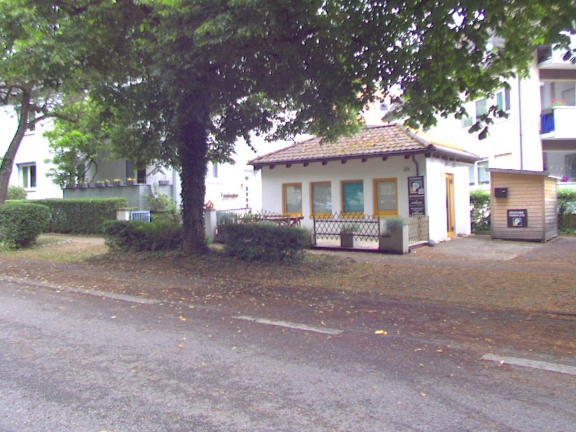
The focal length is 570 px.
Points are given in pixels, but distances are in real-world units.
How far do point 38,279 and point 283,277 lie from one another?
474 centimetres

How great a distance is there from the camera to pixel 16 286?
381 inches

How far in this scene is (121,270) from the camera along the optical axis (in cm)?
1241

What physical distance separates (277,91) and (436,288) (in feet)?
18.9

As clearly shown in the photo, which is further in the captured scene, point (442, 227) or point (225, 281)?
point (442, 227)

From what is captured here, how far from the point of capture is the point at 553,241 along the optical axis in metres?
18.3

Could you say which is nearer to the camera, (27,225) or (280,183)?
(27,225)

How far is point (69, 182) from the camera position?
25.0 metres

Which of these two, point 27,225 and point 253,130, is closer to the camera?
point 253,130

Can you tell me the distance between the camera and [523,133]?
75.2ft

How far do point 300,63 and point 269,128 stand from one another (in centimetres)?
373

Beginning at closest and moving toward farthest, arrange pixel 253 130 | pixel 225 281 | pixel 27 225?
pixel 225 281
pixel 253 130
pixel 27 225

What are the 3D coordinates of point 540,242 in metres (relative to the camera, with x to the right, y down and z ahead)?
(7.63, 0.76, 18.16)

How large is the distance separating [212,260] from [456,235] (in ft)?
34.0

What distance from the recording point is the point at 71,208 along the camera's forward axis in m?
22.0

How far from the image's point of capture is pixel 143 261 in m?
12.8

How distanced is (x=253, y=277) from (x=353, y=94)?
15.4ft

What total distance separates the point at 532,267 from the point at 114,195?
15683mm

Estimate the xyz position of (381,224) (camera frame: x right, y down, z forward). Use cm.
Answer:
(287, 23, 1827)

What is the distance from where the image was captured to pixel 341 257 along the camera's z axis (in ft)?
48.1

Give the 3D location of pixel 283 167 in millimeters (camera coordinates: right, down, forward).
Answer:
(-194, -1671, 20207)

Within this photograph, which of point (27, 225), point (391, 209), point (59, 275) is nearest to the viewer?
point (59, 275)

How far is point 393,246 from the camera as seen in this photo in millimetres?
14996
